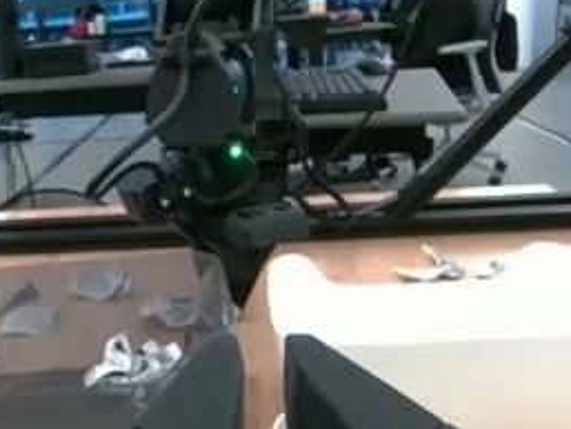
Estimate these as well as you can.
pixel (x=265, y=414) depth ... 44.8 cm.
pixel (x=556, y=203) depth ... 81.4 cm.
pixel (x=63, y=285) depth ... 48.8 cm.
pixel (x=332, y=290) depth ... 48.8 cm.
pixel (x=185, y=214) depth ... 51.6 cm.
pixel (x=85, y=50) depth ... 113.9 cm.
